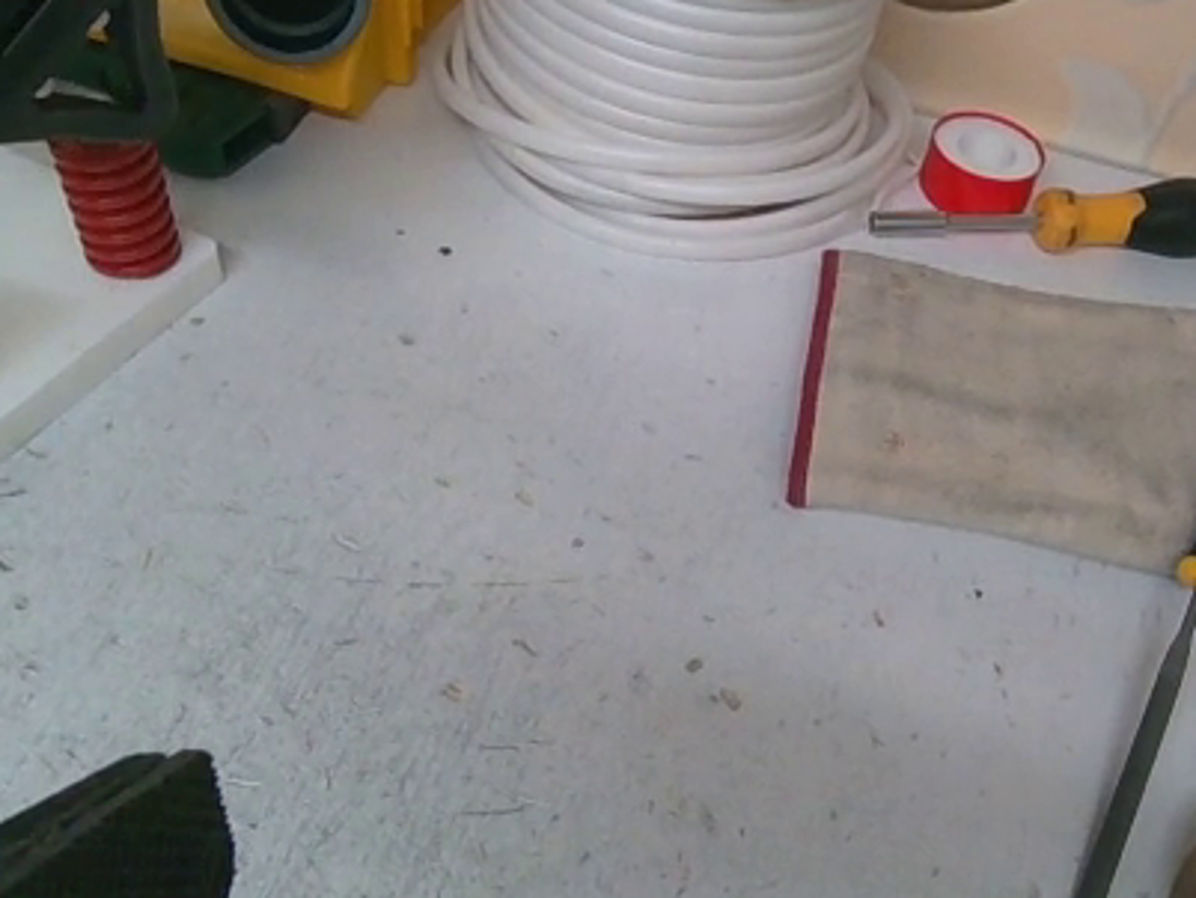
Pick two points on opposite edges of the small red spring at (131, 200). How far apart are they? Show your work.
Actual size ~ 2.9 cm
Endpoints: (73, 217), (167, 190)
Apparent size = sqrt((167 - 73)**2 + (217 - 190)**2) = 98 px
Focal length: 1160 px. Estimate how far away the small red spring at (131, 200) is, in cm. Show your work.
Depth = focal length * actual size / apparent size = 1160 * 2.9 / 98 = 34.3 cm
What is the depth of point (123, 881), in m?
0.082
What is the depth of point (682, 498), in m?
0.372
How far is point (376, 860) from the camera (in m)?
0.282
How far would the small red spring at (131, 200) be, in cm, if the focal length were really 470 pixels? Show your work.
Depth = focal length * actual size / apparent size = 470 * 2.9 / 98 = 13.9 cm
